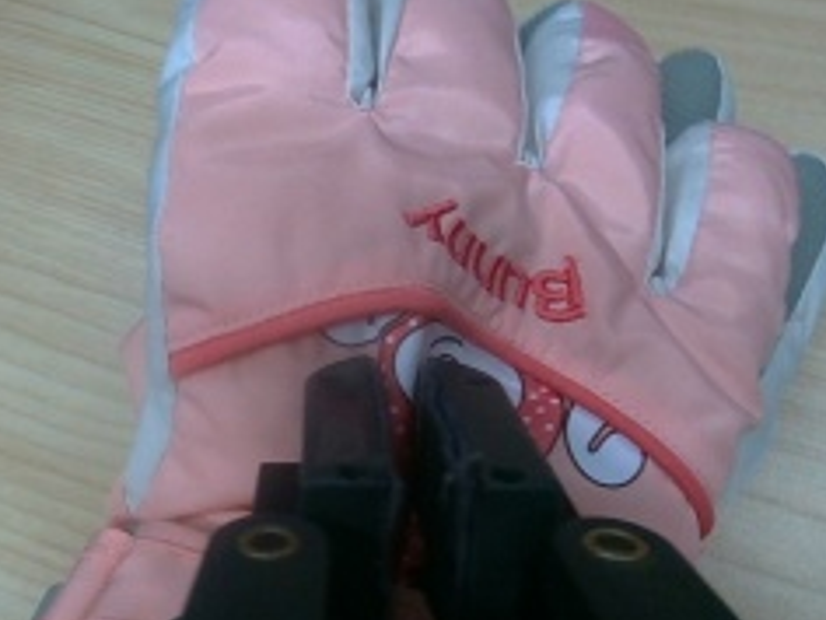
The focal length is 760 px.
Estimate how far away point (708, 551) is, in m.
0.157
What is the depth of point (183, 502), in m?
0.109
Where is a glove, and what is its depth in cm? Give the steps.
Pixel: (460, 187)
Edges: (147, 283), (768, 426)
Span in pixels = √((768 - 147)² + (426 - 283)²) = 637 px
Actual span ≈ 9.6 cm
Depth = focal length × actual span / span in pixels = 760 × 9.6 / 637 = 11.5 cm
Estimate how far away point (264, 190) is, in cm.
11.4
